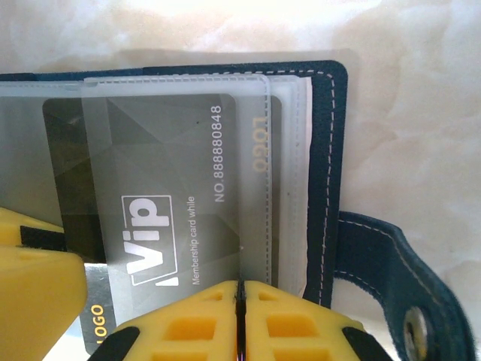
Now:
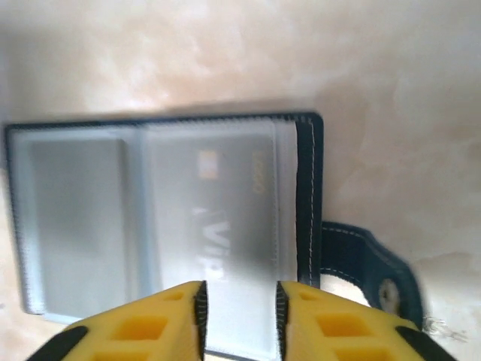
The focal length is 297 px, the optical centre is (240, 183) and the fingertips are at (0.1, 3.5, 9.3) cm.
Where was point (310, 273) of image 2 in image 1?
[321, 274]
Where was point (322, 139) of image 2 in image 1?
[344, 101]
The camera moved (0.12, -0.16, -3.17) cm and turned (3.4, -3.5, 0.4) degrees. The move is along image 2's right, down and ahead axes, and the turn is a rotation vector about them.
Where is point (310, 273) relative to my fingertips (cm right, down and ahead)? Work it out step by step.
In image 1: (321, 274)
Lens distortion: small
Corrected for the turn = (321, 274) rotated by (-3.4, 3.5, -0.4) degrees = (343, 295)
Parallax in x = 343 − 310 = 33 px
Pixels from centre = 343 − 240 = 103 px
Depth = (focal length × move right − pixels from centre × move ahead) / parallax = (297 × 0.12 − 103 × (-3.17)) / 33 = (35.64 − (-326.51)) / 33 = 362.15 / 33 = 11.0 cm
Right of the camera = (x − centre x) × depth / focal length = (310 − 240) × 11.0 / 297 = 2.6 cm
Down from the camera = (y − centre y) × depth / focal length = (273 − 183) × 11.0 / 297 = 3.3 cm
From the fingertips = (right, down, depth) − fingertips = (2.6, 3.3, 11.0) − (0.1, 3.5, 9.3) = (2.5, -0.2, 1.7) cm
If I closed now, would that point be between the fingertips? no
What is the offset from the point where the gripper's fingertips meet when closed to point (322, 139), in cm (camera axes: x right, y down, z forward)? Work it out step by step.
In image 1: (344, 101)
Lens distortion: small
Corrected for the turn = (344, 101) rotated by (-3.4, 3.5, -0.4) degrees = (363, 117)
Parallax in x = 363 − 322 = 41 px
Pixels from centre = 363 − 240 = 123 px
Depth = (focal length × move right − pixels from centre × move ahead) / parallax = (297 × 0.12 − 123 × (-3.17)) / 41 = (35.64 − (-389.91)) / 41 = 425.55 / 41 = 10.4 cm
Right of the camera = (x − centre x) × depth / focal length = (322 − 240) × 10.4 / 297 = 2.9 cm
Down from the camera = (y − centre y) × depth / focal length = (139 − 183) × 10.4 / 297 = -1.5 cm
From the fingertips = (right, down, depth) − fingertips = (2.9, -1.5, 10.4) − (0.1, 3.5, 9.3) = (2.8, -5.0, 1.1) cm
If I closed now, would that point be between the fingertips? no
